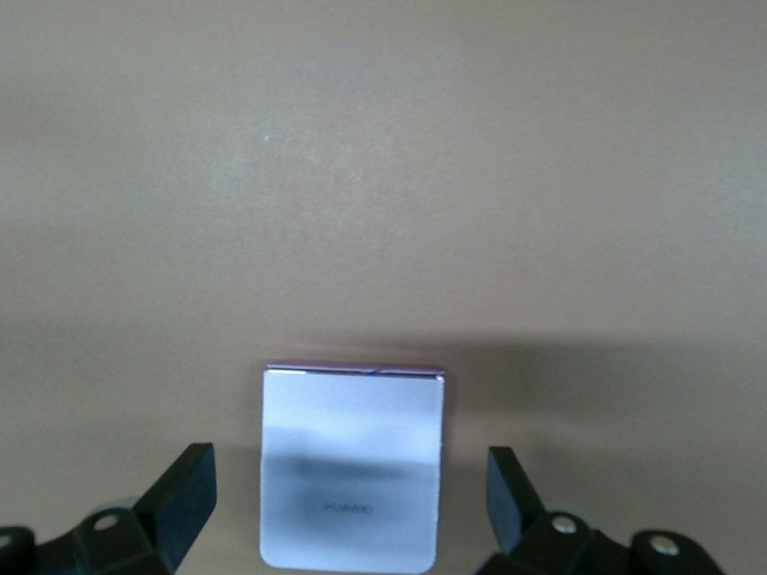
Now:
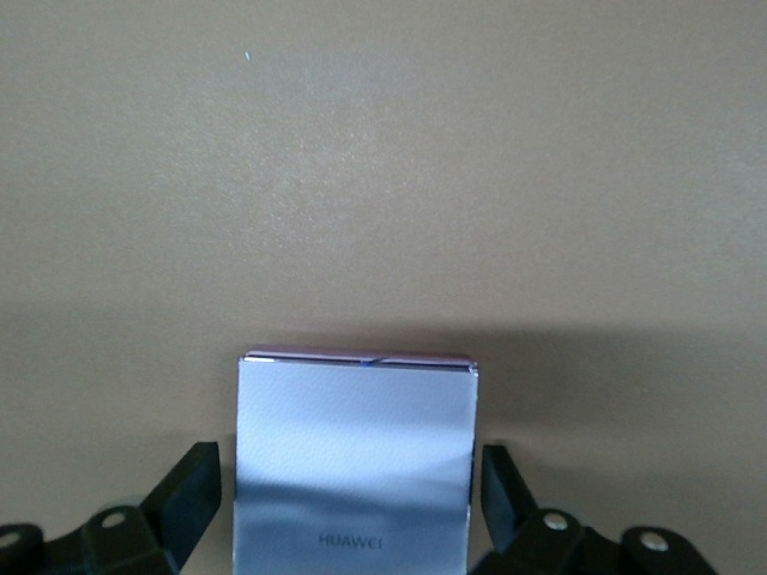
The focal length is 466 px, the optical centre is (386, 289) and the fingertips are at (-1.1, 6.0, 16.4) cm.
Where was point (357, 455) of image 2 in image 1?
[354, 441]
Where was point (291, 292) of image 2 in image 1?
[300, 304]
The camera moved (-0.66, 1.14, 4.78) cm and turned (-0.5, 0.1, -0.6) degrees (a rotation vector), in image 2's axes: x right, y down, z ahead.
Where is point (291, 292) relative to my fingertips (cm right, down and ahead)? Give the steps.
Same point in image 1: (300, 304)
Lens distortion: small
Corrected for the turn = (300, 304) rotated by (0.5, -0.1, 0.6) degrees = (299, 299)
Disparity in x = 299 - 291 = 8 px, too small to triangulate
Depth ~ 15.8 cm
Right of the camera = (x - centre x) * depth / focal length = (291 - 386) * 15.8 / 466 = -3.2 cm
Down from the camera = (y - centre y) * depth / focal length = (292 - 289) * 15.8 / 466 = 0.1 cm
Offset = (right, down, depth) - fingertips = (-3.2, 0.1, 15.8) - (-1.1, 6.0, 16.4) = (-2.1, -5.9, -0.6) cm
Is that point where the fingertips would close? no
